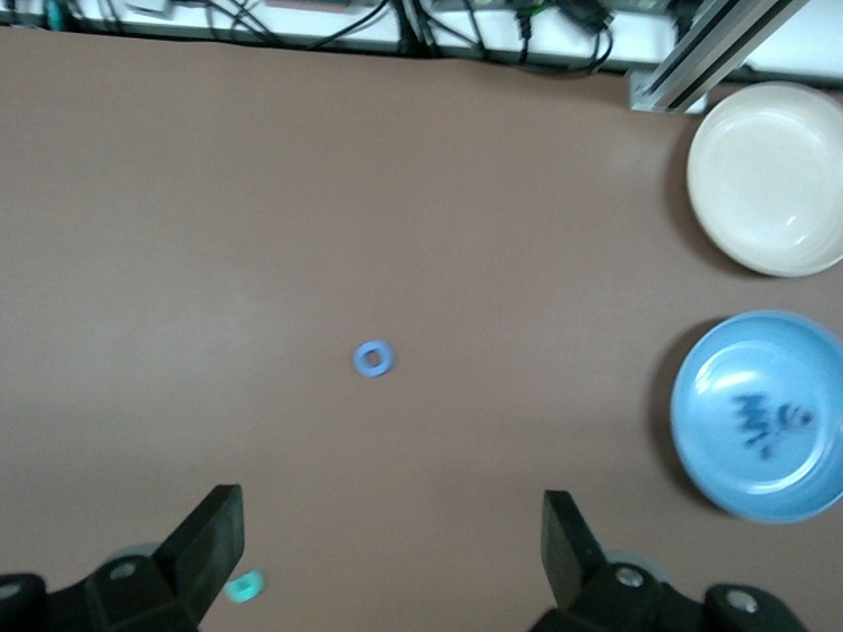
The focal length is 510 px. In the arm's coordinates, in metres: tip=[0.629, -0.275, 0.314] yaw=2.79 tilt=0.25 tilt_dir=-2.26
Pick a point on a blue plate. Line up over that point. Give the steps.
Blue plate: pixel (718, 456)
Spot straight below the gripper: (387, 439)
Offset right in the image ≈ 0.319 m
Offset up in the image ≈ -0.026 m
Image right, in the arm's axes = (cos(yaw), sin(yaw)) = (cos(2.79), sin(2.79)) = (-0.939, 0.344)
Image up, in the arm's axes = (-sin(yaw), cos(yaw)) = (-0.344, -0.939)
Move = offset right × image right + offset up × image up = 0.319 × (-0.939, 0.344) + (-0.026) × (-0.344, -0.939) = (-0.291, 0.134) m
Goal = tip + move = (0.629, -0.275) + (-0.291, 0.134) = (0.338, -0.141) m
Length of the move = √((-0.291)² + 0.134²) = 0.320 m
Lined up before the move (within 0.02 m)? 0.320 ≥ 0.02, so no
